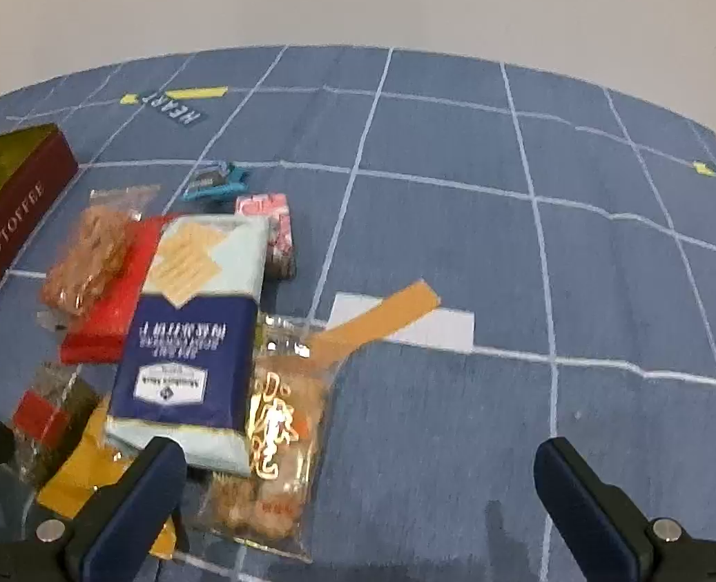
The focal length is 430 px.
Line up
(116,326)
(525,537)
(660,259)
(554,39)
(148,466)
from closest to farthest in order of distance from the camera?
(148,466), (525,537), (116,326), (660,259), (554,39)

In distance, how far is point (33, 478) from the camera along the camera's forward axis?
136mm

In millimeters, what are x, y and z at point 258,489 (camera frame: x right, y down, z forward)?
(-38, 76, 148)

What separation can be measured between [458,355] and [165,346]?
0.445 feet

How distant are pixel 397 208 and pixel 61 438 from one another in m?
0.231

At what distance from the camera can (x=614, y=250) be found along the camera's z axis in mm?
246

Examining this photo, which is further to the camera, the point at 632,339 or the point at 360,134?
the point at 360,134

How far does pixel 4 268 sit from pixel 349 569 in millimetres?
319

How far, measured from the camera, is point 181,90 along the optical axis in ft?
1.303

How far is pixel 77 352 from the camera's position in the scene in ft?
0.652

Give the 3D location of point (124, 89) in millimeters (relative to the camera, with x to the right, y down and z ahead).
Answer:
(-285, -251, 422)

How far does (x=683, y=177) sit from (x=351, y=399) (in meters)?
0.370

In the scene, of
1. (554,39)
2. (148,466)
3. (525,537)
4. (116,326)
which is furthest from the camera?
(554,39)

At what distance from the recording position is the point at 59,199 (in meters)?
0.296

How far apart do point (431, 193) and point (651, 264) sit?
162 mm

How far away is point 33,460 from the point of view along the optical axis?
0.447 feet

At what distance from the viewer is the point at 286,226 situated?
229 millimetres

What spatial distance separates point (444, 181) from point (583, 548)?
252 millimetres

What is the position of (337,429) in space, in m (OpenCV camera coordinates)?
(-0.009, 0.061, 0.182)

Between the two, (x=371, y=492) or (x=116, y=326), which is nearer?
(x=371, y=492)

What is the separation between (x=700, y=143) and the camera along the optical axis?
1.154ft

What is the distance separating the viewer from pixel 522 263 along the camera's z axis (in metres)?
0.239

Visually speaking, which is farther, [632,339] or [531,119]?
[531,119]
